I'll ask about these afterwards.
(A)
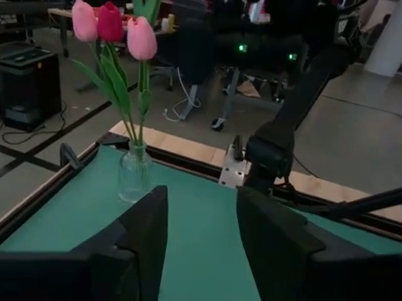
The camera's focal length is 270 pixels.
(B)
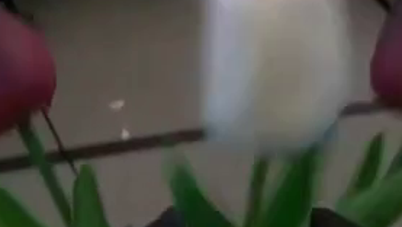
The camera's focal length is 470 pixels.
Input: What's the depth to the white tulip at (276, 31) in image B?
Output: 0.4 ft, roughly.
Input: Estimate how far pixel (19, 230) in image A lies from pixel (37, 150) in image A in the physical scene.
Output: About 5.9 ft, straight-line.
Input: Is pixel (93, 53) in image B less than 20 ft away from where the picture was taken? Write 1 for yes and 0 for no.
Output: 1
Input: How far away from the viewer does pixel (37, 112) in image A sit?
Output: 7.0 ft.
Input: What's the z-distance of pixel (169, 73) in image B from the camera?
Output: It's about 6.7 ft away.
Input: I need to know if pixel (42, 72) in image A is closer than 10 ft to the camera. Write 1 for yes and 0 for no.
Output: 1
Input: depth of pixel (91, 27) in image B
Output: Roughly 7.5 ft.
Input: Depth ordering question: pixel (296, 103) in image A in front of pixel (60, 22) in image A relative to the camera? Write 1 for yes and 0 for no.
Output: 1
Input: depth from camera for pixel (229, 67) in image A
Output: Around 1.1 ft.
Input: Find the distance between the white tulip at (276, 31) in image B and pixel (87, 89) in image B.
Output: 6.2 ft
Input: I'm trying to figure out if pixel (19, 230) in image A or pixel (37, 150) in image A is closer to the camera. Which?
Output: Going with pixel (19, 230) in image A.
